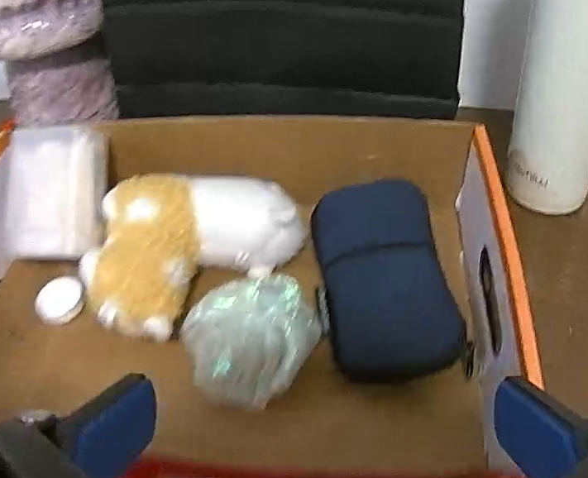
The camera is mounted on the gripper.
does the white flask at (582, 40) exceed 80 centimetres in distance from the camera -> nope
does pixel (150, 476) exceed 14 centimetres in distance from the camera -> yep
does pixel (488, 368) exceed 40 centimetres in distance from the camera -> nope
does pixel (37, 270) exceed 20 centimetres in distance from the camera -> yep
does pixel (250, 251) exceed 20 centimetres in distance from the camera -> yep
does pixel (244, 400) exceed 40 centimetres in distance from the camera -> nope
